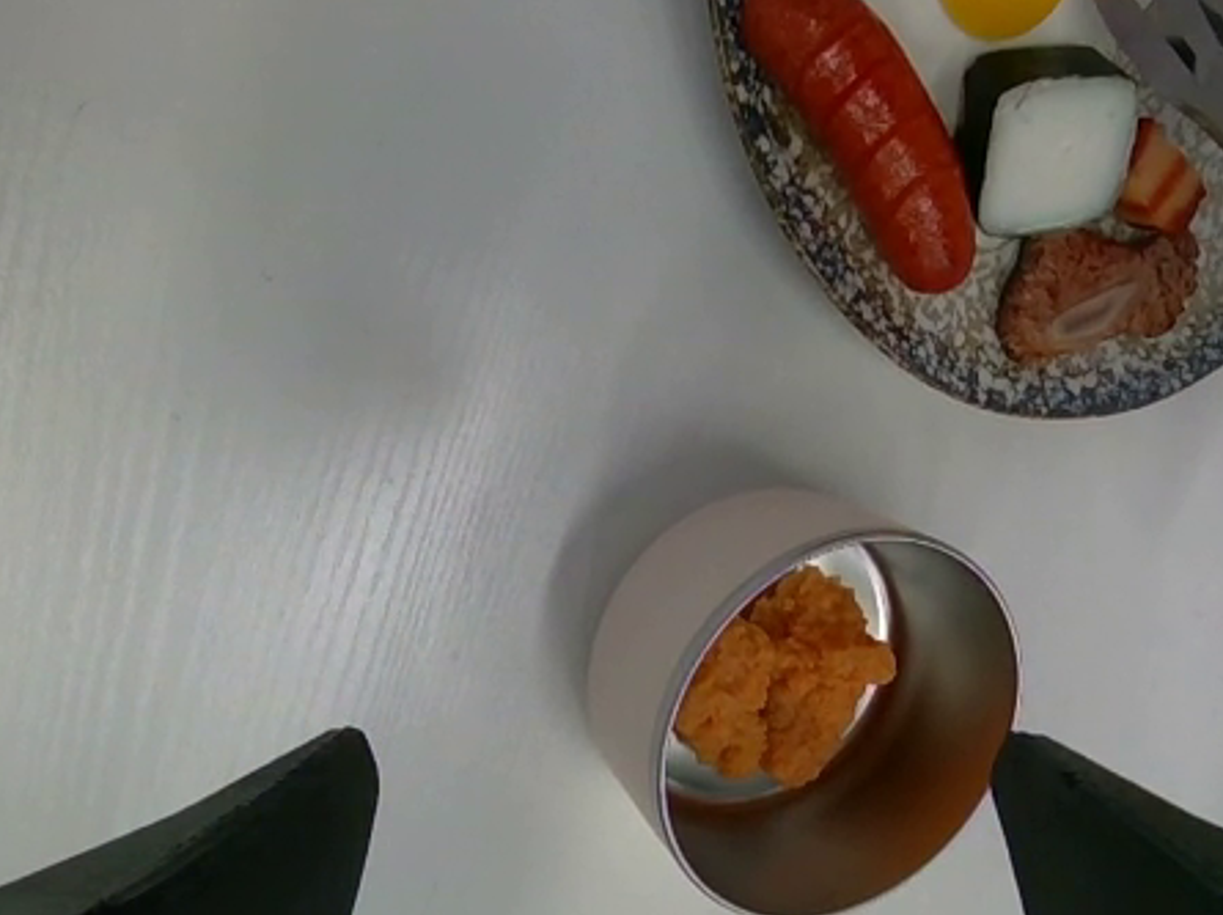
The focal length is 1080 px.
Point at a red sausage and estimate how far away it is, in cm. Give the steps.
Pixel: (820, 42)
Edges: (827, 149), (921, 88)
Size in the image = sqrt((921 - 827)**2 + (149 - 88)**2) = 112 px
Physical size ~ 2.7 cm
Distance from the camera = focal length * physical size / size in the image = 1080 * 2.7 / 112 = 26.0 cm
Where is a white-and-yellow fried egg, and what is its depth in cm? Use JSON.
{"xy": [955, 4], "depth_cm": 27.5}
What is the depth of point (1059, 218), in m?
0.29
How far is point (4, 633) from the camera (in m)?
0.25
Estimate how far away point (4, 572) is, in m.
0.25
